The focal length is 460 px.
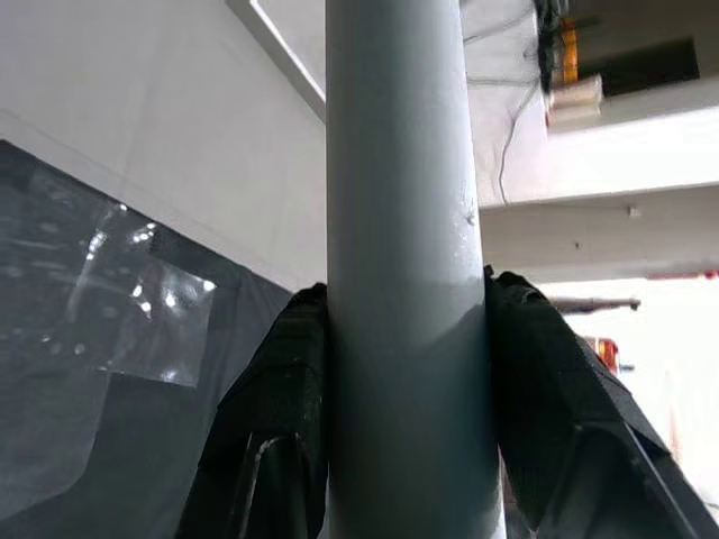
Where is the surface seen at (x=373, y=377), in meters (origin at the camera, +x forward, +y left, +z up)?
(0.075, -0.002, -0.019)

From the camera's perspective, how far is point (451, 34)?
3.63 inches

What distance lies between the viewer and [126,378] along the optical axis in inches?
8.25

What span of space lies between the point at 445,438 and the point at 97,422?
18.3 cm

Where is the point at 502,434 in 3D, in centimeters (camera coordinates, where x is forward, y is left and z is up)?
(7.9, -2.5, -3.0)

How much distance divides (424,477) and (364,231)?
0.138 feet

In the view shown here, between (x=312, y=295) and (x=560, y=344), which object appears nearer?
(x=560, y=344)

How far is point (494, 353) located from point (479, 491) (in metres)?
0.02

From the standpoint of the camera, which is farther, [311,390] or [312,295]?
[312,295]

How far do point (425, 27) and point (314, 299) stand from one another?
0.194ft

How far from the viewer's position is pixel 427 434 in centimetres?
7.2

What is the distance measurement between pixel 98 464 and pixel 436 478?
185 mm

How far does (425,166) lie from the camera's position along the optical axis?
0.08 meters

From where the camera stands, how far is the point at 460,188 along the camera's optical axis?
8.5 centimetres

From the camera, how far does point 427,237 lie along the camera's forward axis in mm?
79

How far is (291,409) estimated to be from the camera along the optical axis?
60mm

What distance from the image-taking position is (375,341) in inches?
3.00

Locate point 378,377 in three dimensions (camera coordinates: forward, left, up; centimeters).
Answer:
(7.5, -0.3, -1.9)

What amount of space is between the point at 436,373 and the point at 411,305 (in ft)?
0.04

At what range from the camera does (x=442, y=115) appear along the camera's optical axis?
0.283 feet
